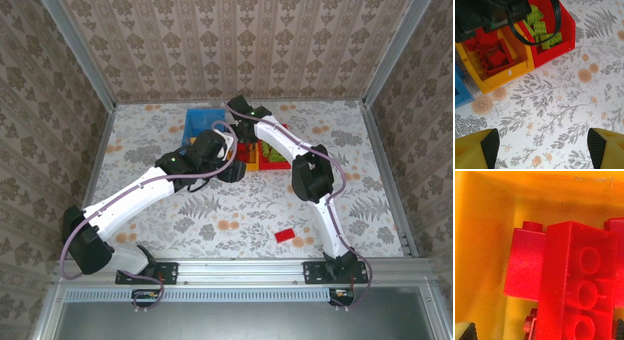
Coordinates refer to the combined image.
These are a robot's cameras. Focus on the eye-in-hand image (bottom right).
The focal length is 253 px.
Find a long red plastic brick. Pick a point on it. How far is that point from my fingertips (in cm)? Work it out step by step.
Where the fingertips would meet: pixel (546, 332), depth ≈ 9.3 cm
Long red plastic brick: pixel (577, 295), depth ≈ 11.4 cm
Ahead = object depth − fingertip depth = 11.4 − 9.3 = 2.1 cm
Right of the fingertips ≈ 1.4 cm
Down from the fingertips ≈ -0.9 cm
Total distance = √(ahead² + right² + down²) = √(2.1² + 1.4² + (-0.9)²) = 2.7 cm
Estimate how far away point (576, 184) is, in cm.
10.6
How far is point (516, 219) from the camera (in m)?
0.169
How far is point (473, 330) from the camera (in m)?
0.089
